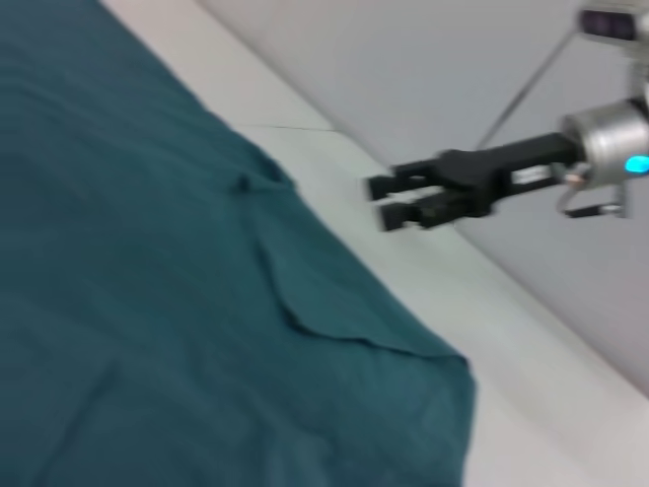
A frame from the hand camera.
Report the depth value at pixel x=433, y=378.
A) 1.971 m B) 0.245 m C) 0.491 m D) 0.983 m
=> C
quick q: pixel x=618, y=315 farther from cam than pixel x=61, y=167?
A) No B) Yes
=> B
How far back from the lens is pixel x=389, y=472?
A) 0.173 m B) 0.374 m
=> B
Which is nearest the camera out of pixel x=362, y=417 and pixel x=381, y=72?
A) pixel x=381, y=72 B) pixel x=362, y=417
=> B
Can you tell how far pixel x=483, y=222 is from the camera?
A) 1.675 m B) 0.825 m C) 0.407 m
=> B
